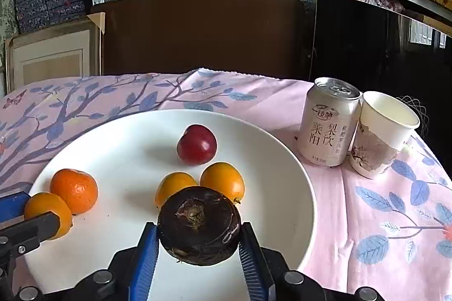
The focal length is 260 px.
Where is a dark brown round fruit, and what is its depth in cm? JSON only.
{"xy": [198, 220], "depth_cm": 11.3}
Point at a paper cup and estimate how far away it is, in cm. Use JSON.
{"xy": [387, 123], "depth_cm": 19.7}
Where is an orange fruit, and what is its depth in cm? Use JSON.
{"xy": [76, 186], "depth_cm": 19.8}
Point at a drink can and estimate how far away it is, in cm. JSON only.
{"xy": [332, 109], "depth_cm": 22.7}
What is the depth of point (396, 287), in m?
0.146
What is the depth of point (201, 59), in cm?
96.7
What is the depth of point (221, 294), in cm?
16.1
